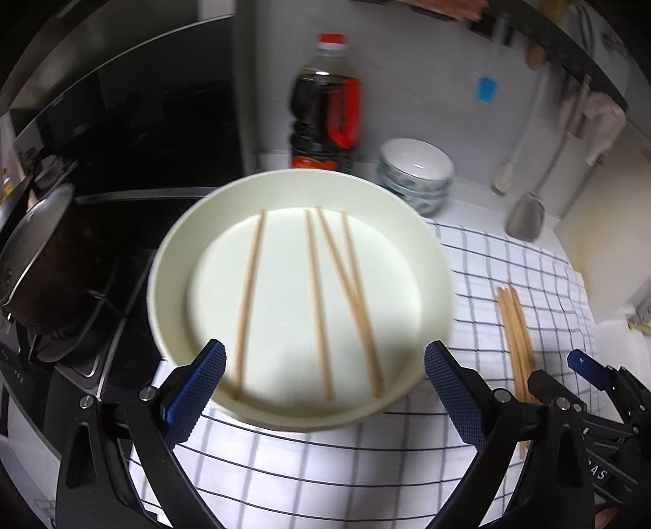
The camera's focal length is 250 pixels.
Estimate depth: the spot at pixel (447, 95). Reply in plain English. 29.0 centimetres, roughly.
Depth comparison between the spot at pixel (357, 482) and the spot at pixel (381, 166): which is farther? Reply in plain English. The spot at pixel (381, 166) is more distant.
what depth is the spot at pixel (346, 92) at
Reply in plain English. Depth: 24.1 centimetres.
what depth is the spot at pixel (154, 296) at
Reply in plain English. About 18.0 centimetres from the camera.
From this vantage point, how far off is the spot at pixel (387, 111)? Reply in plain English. Roughly 33.5 centimetres.
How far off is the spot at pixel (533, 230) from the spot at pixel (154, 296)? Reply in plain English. The distance is about 57.9 centimetres.
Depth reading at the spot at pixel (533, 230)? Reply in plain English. Maybe 34.9 centimetres.
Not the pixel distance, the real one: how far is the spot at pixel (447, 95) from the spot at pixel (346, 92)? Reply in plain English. Looks like 19.0 centimetres.
